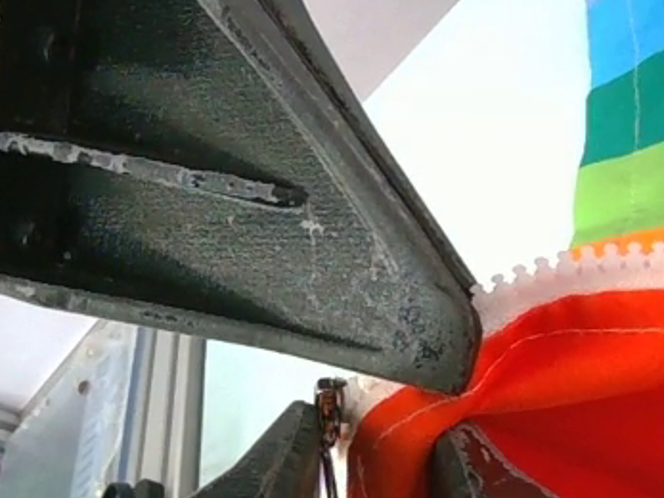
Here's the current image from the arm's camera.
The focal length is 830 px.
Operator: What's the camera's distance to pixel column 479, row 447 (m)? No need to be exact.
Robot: Estimated at 0.11 meters.
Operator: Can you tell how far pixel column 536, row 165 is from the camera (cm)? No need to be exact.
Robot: The depth is 29 centimeters.
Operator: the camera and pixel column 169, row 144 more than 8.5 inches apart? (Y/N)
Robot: N.
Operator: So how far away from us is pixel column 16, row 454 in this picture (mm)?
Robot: That's 648 millimeters.
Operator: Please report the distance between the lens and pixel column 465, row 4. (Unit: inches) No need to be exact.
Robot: Its depth is about 15 inches.
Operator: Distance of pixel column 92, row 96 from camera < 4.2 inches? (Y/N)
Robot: N.
